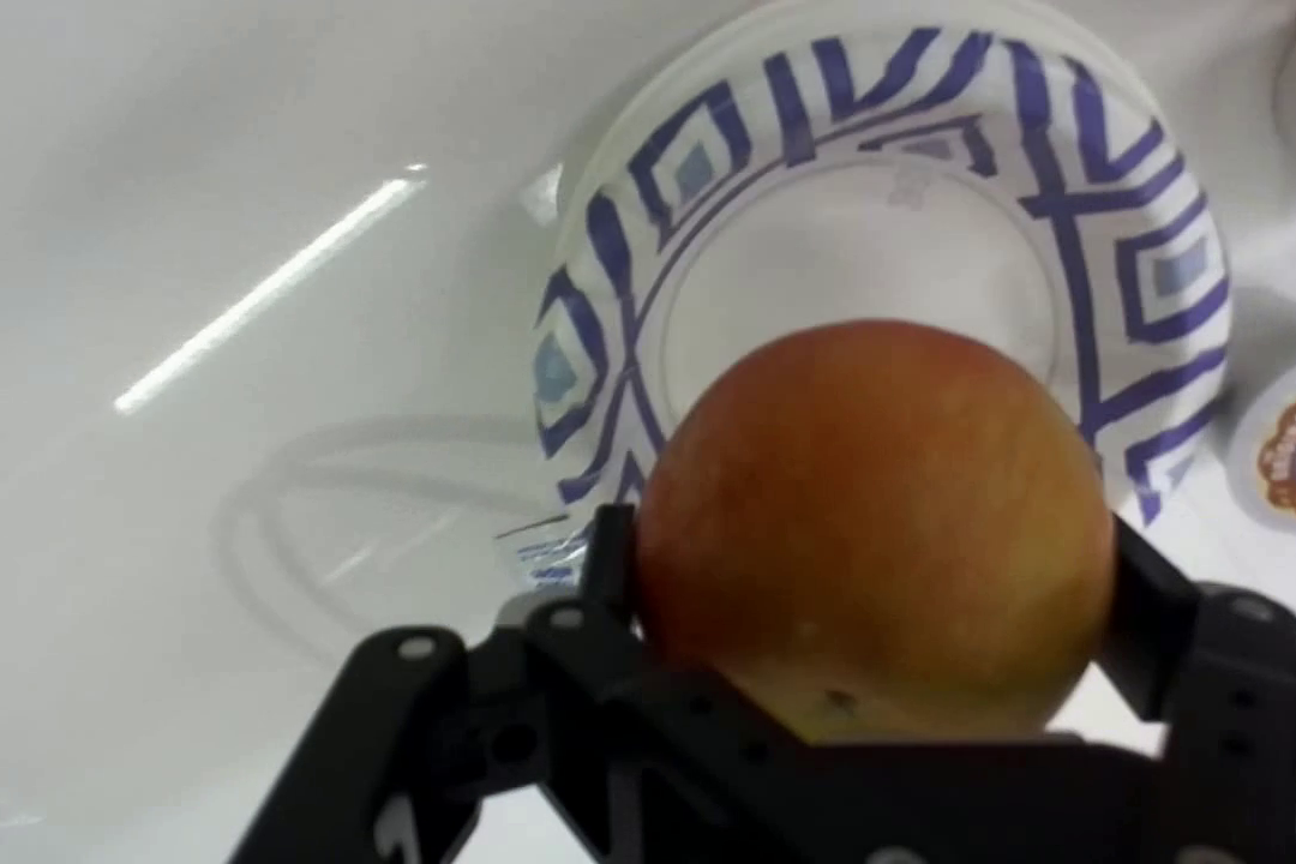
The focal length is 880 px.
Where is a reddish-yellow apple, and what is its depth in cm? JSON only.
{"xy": [874, 480], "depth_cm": 12.4}
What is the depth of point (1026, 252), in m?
0.211
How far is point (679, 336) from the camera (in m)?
0.219
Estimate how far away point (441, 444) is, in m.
0.237
